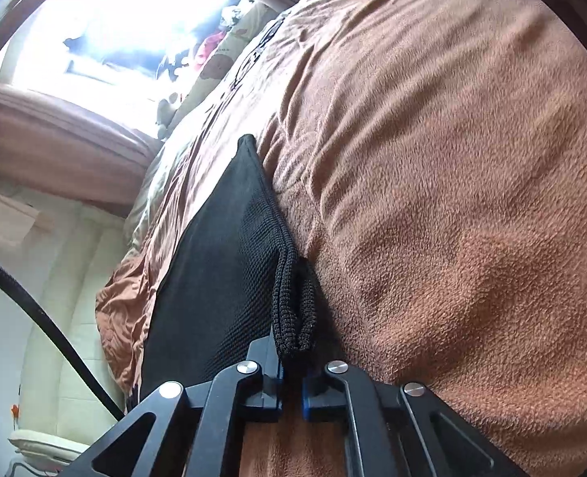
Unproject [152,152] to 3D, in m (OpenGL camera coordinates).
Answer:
(-0.880, 0.553, -1.378)

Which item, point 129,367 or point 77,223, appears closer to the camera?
point 129,367

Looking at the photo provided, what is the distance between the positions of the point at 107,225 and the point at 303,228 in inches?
77.19

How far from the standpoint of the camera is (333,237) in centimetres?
14.0

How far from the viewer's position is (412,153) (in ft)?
0.373

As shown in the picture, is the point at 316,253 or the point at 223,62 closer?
the point at 316,253

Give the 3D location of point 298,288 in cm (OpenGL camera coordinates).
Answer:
(0.2, -2.4, -12.4)

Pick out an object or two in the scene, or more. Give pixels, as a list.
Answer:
- black cable (48,318)

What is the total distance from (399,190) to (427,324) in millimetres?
63

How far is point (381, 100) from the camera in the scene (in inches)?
5.50

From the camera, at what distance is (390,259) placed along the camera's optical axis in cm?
10.8

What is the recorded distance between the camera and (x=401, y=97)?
127 millimetres

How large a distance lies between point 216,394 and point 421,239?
0.097 meters

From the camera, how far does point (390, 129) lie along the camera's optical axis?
130mm

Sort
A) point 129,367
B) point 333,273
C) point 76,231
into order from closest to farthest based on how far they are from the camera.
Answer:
point 333,273 → point 129,367 → point 76,231

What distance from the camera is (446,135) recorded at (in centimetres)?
10.0

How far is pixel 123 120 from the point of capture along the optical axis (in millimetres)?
1242

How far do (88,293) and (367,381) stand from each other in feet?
5.277
